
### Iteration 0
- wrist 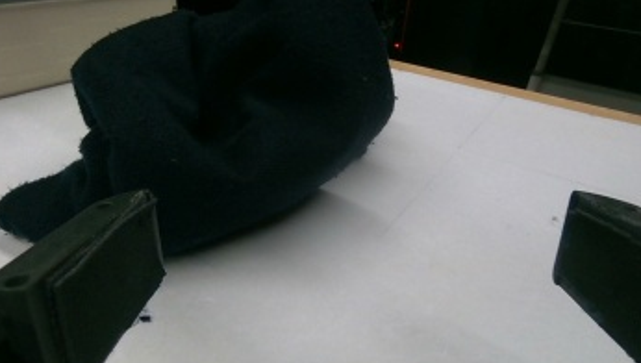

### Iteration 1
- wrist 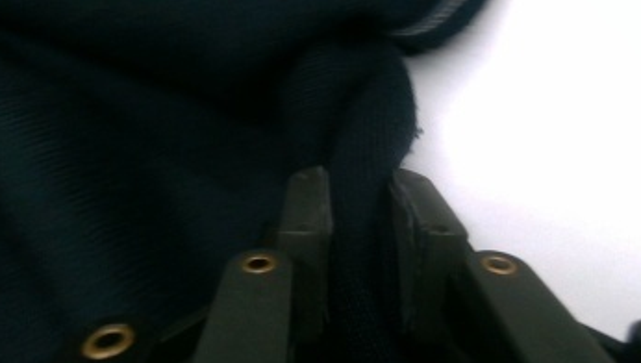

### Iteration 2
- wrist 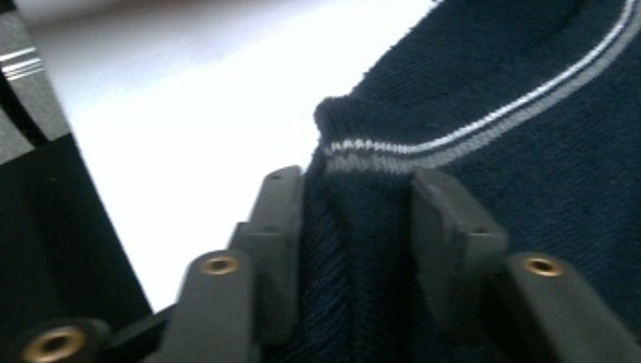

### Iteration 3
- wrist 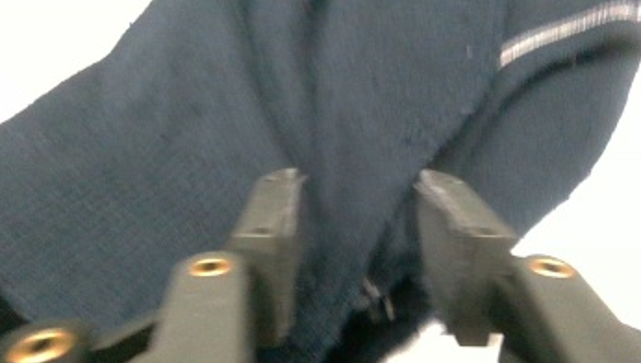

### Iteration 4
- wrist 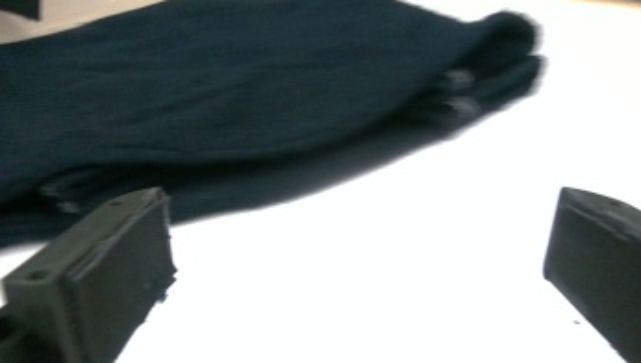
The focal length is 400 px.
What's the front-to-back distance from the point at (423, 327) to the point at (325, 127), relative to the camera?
65 millimeters behind.
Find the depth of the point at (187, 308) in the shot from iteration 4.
Approximately 146 millimeters.
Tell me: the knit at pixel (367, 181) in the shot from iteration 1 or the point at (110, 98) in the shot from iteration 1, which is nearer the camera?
The nearer one is the knit at pixel (367, 181) in the shot from iteration 1.
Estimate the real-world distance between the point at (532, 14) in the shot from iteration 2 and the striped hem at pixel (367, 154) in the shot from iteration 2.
Somewhere around 115 millimeters.
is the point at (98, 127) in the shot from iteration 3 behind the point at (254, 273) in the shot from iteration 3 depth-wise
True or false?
True
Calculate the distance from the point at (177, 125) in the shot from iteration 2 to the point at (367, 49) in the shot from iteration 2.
About 73 millimeters, straight-line.
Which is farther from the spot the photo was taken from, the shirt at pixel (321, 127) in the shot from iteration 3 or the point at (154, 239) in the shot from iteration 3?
Looks like the shirt at pixel (321, 127) in the shot from iteration 3.
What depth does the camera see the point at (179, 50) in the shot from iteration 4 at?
Around 281 millimeters.
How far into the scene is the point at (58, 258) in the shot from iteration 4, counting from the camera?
65 millimeters from the camera.
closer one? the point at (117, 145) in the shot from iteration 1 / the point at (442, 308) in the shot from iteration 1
The point at (442, 308) in the shot from iteration 1 is closest.
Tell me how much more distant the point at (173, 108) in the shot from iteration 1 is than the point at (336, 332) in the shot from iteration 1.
Depth difference is 70 millimeters.
